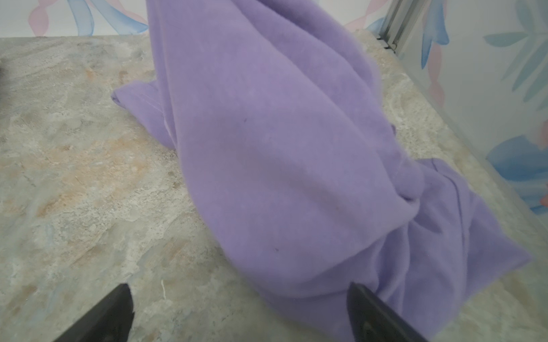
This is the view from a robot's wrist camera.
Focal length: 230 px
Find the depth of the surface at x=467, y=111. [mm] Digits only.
333
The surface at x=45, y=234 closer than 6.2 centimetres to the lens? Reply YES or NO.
NO.
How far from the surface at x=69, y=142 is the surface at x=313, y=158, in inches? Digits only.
9.3
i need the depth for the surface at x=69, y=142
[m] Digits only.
0.195
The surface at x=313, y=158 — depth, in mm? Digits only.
104
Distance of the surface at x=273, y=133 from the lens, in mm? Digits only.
100
